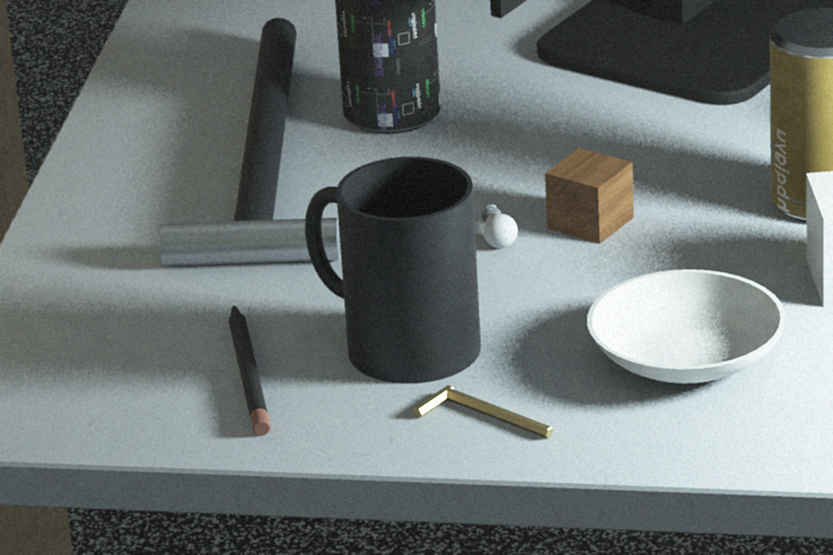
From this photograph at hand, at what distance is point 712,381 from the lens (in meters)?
2.04

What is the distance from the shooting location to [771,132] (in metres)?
2.20

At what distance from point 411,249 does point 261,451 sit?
0.14 metres

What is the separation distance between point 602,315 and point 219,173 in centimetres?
34.4

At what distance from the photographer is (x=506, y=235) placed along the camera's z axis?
218.5cm

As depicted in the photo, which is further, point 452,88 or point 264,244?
point 452,88

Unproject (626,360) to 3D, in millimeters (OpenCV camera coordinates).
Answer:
(121, 48, 2020)

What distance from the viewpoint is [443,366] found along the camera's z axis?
2.06 meters

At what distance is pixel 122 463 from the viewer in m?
2.00

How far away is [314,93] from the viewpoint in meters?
2.40

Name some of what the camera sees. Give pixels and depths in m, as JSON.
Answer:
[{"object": "bowl", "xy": [686, 324], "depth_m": 2.094}, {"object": "pen", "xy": [249, 373], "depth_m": 2.059}]

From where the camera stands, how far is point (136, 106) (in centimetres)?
240.0

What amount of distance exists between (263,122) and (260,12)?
229mm

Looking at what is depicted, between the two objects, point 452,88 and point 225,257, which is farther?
point 452,88

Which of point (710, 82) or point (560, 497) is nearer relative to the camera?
point (560, 497)

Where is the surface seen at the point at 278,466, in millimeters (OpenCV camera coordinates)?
(-78, 107, 1989)

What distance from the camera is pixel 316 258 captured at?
6.908 ft

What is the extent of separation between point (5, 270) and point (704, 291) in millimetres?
442
